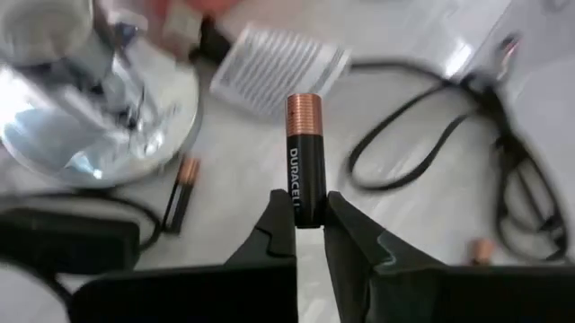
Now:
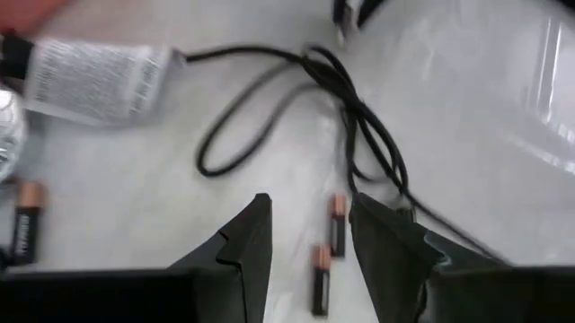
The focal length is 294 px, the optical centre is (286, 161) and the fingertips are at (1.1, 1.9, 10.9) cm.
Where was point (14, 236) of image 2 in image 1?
[168, 206]
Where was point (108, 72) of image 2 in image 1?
[293, 66]
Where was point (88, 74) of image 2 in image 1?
[275, 67]
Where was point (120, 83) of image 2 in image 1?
[298, 78]
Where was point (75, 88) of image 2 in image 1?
[257, 77]
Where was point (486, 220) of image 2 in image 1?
out of view
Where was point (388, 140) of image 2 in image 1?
[550, 188]
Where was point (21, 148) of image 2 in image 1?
[190, 126]
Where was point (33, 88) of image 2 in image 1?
[223, 70]
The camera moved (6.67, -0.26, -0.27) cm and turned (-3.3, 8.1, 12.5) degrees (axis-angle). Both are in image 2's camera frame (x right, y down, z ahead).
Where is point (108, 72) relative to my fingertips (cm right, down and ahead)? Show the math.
Same point in image 1: (293, 66)
Lens distortion: small
Corrected for the turn = (293, 66) rotated by (3.3, -8.1, -12.5) degrees = (228, 51)
Disparity in x = 228 − 108 = 120 px
Pixels from centre = 228 − 286 = -58 px
Depth = (focal length × move right − pixels from centre × move ahead) / disparity = (294 × 6.67 − (-58) × (-0.27)) / 120 = (1960.98 − 15.66) / 120 = 1945.32 / 120 = 16.2 cm
Right of the camera ≈ -10.0 cm
Down from the camera ≈ -5.0 cm
From the fingertips = (right, down, depth) − fingertips = (-10.0, -5.0, 16.2) − (1.1, 1.9, 10.9) = (-11.1, -6.9, 5.3) cm
If I closed now, would that point be between the fingertips? no
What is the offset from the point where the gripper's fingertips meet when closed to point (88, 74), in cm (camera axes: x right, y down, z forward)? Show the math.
Same point in image 1: (275, 67)
Lens distortion: small
Corrected for the turn = (275, 67) rotated by (3.3, -8.1, -12.5) degrees = (210, 55)
Disparity in x = 210 − 88 = 122 px
Pixels from centre = 210 − 286 = -76 px
Depth = (focal length × move right − pixels from centre × move ahead) / disparity = (294 × 6.67 − (-76) × (-0.27)) / 122 = (1960.98 − 20.52) / 122 = 1940.46 / 122 = 15.9 cm
Right of the camera ≈ -10.9 cm
Down from the camera ≈ -4.8 cm
From the fingertips = (right, down, depth) − fingertips = (-10.9, -4.8, 15.9) − (1.1, 1.9, 10.9) = (-12.0, -6.7, 5.0) cm
If I closed now, would that point be between the fingertips? no
